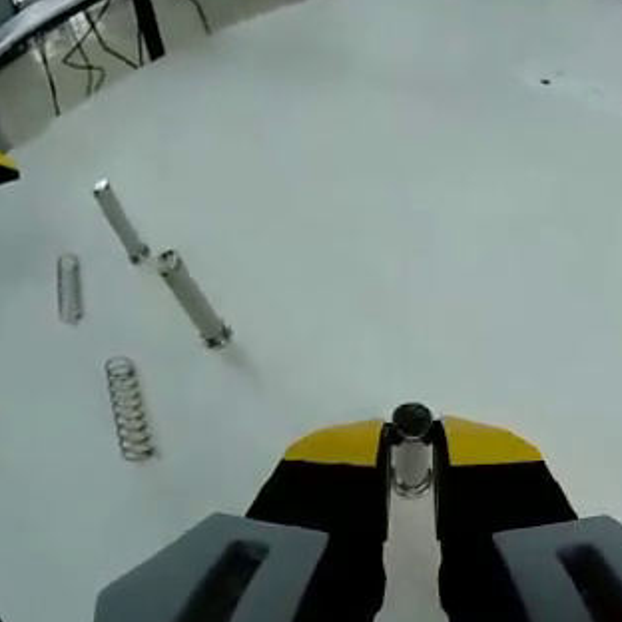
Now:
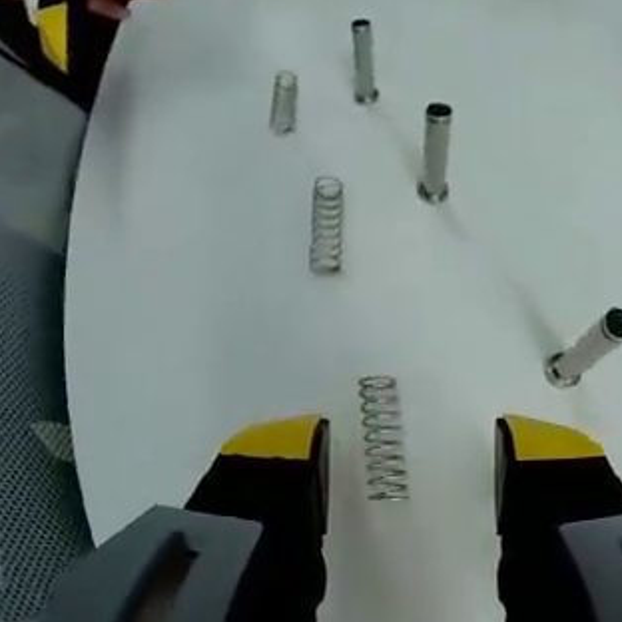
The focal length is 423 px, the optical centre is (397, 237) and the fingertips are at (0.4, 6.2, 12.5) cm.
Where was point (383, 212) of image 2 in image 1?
[177, 374]
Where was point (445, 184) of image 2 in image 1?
[222, 325]
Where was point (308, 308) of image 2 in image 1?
[136, 496]
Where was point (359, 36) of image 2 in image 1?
[106, 203]
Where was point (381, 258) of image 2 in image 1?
[184, 425]
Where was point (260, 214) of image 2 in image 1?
[73, 413]
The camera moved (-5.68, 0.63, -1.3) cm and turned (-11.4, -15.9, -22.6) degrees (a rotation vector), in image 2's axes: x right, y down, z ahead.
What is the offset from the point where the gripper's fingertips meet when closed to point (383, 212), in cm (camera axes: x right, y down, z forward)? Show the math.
Same point in image 1: (177, 374)
Lens distortion: too large to triangulate
Estimated depth ≈ 21.8 cm
Right of the camera = (x - centre x) × depth / focal length = (383 - 397) × 21.8 / 423 = -0.7 cm
Down from the camera = (y - centre y) × depth / focal length = (212 - 237) × 21.8 / 423 = -1.3 cm
From the fingertips = (right, down, depth) - fingertips = (-0.7, -1.3, 21.8) - (0.4, 6.2, 12.5) = (-1.1, -7.5, 9.3) cm
Between the fingers? no
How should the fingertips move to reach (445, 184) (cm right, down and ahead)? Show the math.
Same point in image 1: (222, 325)
Lens distortion: too large to triangulate
Estimated depth ≈ 22.0 cm
Right of the camera = (x - centre x) × depth / focal length = (445 - 397) × 22.0 / 423 = 2.5 cm
Down from the camera = (y - centre y) × depth / focal length = (184 - 237) × 22.0 / 423 = -2.8 cm
From the fingertips = (right, down, depth) - fingertips = (2.5, -2.8, 22.0) - (0.4, 6.2, 12.5) = (2.1, -9.0, 9.5) cm
Between the fingers? no
